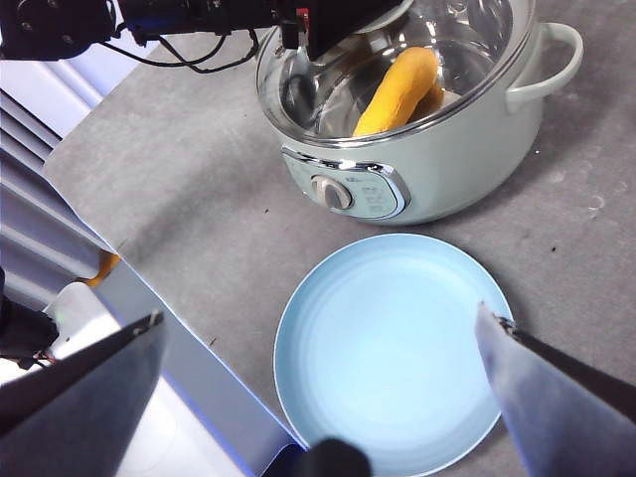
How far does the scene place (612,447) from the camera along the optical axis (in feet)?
0.267

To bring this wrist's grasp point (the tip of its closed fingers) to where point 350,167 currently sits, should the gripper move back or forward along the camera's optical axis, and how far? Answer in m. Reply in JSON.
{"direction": "forward", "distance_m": 0.213}

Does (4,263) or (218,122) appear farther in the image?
(4,263)

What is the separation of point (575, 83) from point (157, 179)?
522 mm

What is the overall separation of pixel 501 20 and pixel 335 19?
13.5cm

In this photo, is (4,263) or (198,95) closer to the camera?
(198,95)

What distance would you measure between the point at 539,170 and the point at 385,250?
16.2cm

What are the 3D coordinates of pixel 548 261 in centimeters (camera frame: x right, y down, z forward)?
(18.4, 2.0, 37.4)

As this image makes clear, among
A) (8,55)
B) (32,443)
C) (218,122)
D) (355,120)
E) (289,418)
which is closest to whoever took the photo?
(32,443)

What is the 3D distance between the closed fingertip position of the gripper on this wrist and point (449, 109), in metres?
0.236

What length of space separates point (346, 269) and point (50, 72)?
4.099ft

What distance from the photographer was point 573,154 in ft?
1.361

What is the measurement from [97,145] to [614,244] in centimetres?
72.3

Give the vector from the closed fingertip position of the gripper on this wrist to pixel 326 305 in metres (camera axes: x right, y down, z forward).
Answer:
(0.000, 0.039, 0.288)

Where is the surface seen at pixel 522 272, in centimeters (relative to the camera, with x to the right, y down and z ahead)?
(16.4, 3.0, 37.7)

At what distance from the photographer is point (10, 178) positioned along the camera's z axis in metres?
1.353

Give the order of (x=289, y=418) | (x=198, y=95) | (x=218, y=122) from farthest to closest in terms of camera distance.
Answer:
(x=198, y=95)
(x=218, y=122)
(x=289, y=418)

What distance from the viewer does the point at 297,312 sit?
419 mm

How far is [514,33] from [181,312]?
411mm

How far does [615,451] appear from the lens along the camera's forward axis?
0.265 feet

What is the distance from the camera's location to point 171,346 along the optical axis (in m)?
0.575

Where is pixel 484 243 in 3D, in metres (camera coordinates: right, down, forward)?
(0.142, 0.006, 0.402)

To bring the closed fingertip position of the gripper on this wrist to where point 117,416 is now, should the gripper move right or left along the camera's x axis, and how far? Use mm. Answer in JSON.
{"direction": "left", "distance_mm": 47}

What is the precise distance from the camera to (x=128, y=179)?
25.71 inches

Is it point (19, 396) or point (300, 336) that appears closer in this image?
point (19, 396)

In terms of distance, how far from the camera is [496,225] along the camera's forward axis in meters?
0.407

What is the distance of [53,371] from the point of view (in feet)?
0.297
